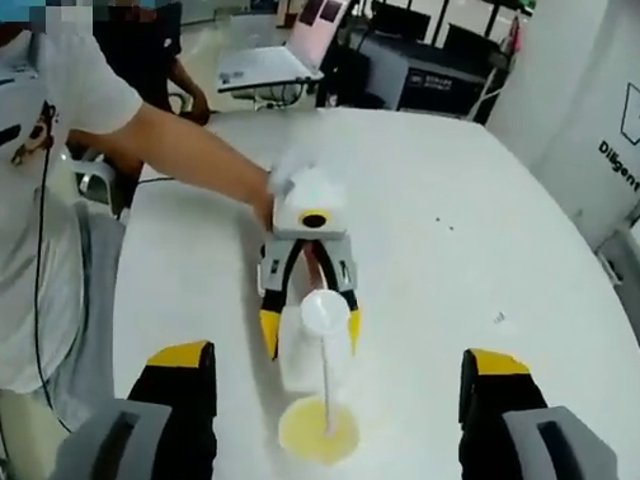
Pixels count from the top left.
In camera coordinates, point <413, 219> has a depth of 50 centimeters.
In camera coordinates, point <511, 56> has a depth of 167 centimeters.
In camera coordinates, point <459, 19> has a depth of 279 centimeters.
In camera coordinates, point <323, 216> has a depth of 25 centimeters.
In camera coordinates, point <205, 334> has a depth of 32 centimeters.
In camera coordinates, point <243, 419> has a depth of 26 centimeters.
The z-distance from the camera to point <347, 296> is 27 centimeters.
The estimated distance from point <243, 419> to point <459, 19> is 510 centimeters.
